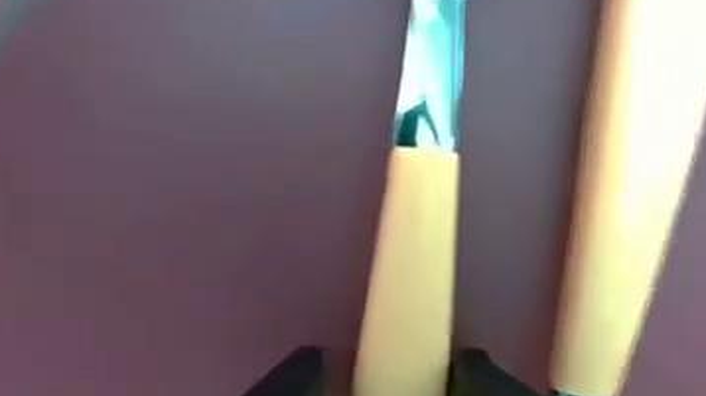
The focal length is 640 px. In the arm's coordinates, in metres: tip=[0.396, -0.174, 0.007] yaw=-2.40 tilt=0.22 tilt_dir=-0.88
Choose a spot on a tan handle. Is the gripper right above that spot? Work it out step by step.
Tan handle: pixel (399, 333)
Where the gripper would land: (385, 374)
Error right in the image ≈ 0.002 m
Error up in the image ≈ 0.009 m
Image right, in the arm's axes = (cos(yaw), sin(yaw)) = (cos(-2.40), sin(-2.40)) = (-0.737, -0.675)
Image up, in the arm's axes = (-sin(yaw), cos(yaw)) = (0.675, -0.737)
Move = error right × image right + error up × image up = 0.002 × (-0.737, -0.675) + 0.009 × (0.675, -0.737) = (0.005, -0.008) m
Target = tip + move = (0.396, -0.174) + (0.005, -0.008) = (0.401, -0.182) m
Length of the move = √(0.005² + (-0.008)²) = 0.009 m
Lined up (within 0.02 m)? 0.009 < 0.02, so yes
